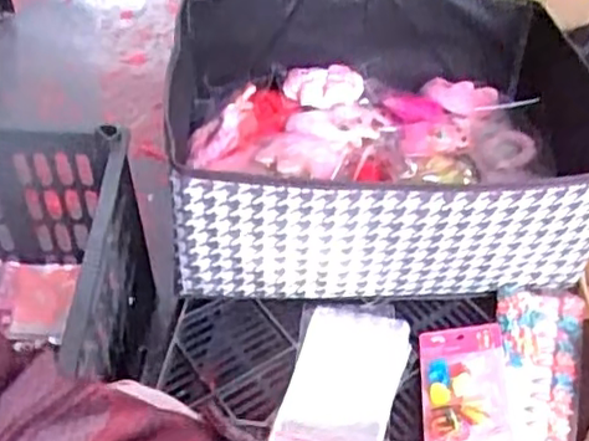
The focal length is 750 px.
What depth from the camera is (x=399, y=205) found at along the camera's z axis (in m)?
0.626

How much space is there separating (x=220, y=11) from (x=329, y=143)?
18.7 centimetres

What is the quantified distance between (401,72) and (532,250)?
1.037 feet

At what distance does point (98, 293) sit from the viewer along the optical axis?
0.800 metres

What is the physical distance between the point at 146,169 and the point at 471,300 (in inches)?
23.41

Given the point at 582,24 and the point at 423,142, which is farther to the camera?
the point at 582,24

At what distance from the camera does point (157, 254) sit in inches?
45.35

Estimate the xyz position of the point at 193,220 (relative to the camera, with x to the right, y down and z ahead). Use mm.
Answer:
(-87, 0, 661)

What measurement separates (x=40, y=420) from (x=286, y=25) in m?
0.671

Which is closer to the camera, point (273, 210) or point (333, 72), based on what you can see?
point (273, 210)

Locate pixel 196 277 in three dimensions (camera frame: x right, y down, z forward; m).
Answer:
(-0.093, 0.055, 0.730)

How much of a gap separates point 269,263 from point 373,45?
12.77 inches

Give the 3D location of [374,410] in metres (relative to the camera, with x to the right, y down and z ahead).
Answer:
(0.076, 0.180, 0.700)

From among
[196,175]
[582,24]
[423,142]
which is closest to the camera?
[196,175]

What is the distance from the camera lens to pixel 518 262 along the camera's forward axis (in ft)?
2.340

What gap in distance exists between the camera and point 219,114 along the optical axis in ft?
2.692

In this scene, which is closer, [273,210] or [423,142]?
[273,210]

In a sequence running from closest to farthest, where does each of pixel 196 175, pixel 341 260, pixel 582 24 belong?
pixel 196 175 → pixel 341 260 → pixel 582 24

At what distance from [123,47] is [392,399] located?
40.01 inches

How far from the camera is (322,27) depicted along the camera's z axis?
2.829ft

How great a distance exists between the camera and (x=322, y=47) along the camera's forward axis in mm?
878

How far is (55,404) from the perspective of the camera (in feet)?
0.874

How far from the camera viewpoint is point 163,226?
3.728 feet
